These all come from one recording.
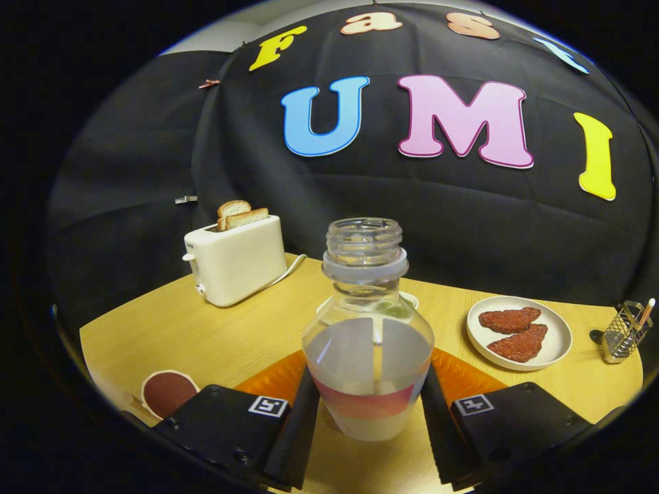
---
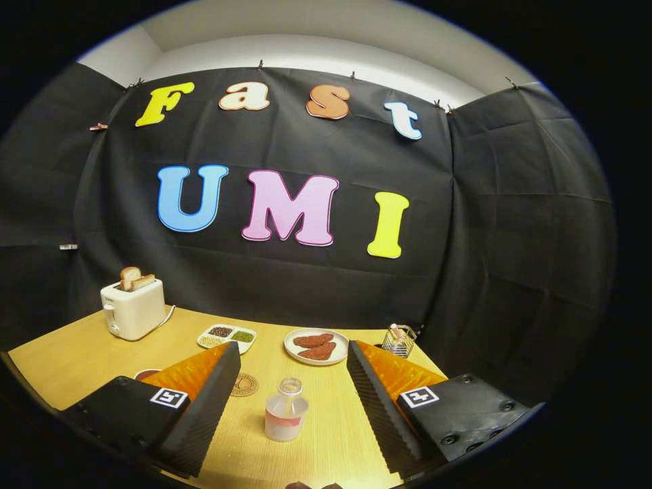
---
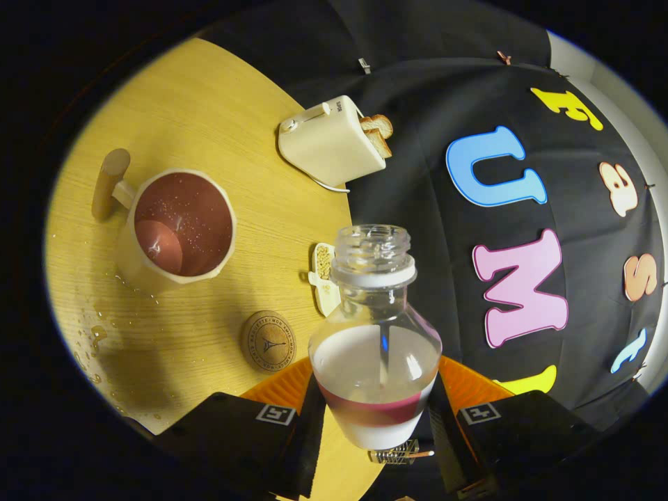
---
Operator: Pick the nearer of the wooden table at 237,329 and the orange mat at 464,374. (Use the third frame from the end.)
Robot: orange mat
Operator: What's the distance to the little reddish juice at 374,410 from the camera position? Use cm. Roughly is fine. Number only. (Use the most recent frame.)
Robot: 8
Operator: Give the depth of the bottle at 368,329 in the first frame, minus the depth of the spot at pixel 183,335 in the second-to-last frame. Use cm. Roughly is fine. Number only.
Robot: -43
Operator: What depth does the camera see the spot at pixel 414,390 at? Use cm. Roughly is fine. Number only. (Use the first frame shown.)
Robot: 8
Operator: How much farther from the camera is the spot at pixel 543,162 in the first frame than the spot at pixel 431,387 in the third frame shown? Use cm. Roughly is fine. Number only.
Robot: 24
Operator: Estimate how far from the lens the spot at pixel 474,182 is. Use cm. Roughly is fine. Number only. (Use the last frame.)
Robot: 57
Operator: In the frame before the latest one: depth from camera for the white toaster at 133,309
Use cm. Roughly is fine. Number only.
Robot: 40
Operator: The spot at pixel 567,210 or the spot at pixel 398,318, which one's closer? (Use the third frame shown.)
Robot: spot at pixel 398,318
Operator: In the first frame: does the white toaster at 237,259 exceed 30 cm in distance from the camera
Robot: yes
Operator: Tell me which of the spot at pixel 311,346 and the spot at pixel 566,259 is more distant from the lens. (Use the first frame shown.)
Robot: spot at pixel 566,259
